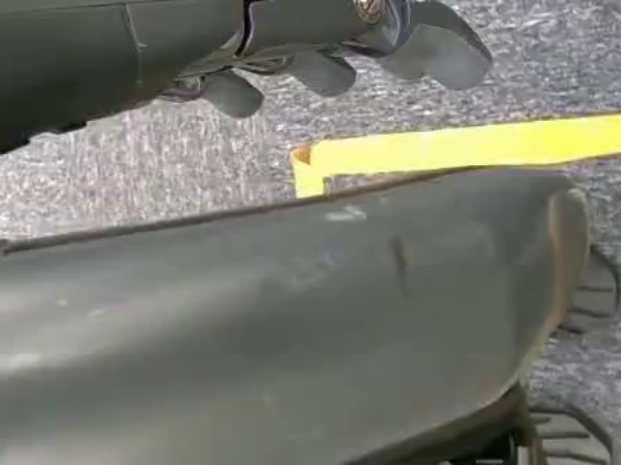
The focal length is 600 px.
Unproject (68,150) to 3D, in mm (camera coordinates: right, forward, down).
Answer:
(-418, 1034, -142)

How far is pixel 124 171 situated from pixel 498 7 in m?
0.623

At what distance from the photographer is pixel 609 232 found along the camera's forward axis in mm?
569

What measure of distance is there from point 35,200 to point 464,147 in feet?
2.719

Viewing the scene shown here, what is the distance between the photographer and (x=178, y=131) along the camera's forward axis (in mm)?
880

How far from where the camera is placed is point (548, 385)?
2.025 feet

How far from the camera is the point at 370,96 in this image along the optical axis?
0.697 meters

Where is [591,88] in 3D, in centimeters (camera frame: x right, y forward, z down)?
(27.0, 56.3, -13.9)

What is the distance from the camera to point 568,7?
0.566 metres

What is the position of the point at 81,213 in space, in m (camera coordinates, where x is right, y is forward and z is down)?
(-0.399, 1.043, -0.034)

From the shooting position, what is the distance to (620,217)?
1.842 ft

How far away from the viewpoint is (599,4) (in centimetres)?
55.0

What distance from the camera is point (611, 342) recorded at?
0.579 metres

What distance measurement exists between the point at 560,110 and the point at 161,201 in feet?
1.941

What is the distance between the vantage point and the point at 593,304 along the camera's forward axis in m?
0.577
